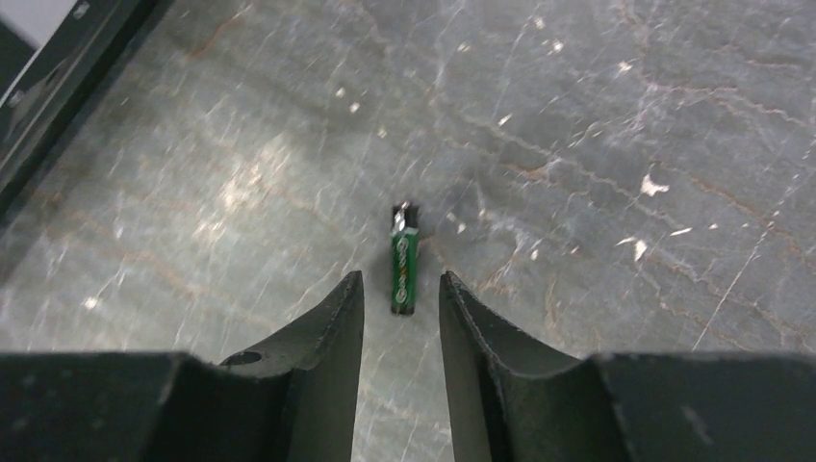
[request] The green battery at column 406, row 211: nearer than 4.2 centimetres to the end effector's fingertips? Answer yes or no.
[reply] Yes
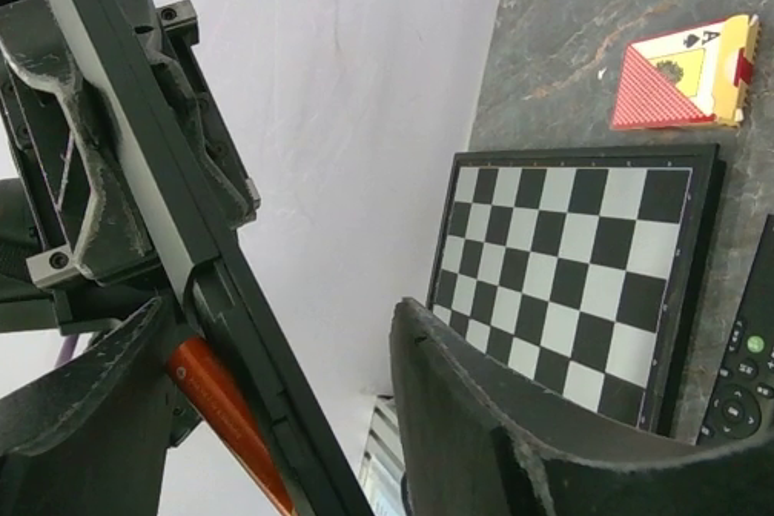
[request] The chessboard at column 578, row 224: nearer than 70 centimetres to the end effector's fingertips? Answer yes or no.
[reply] Yes
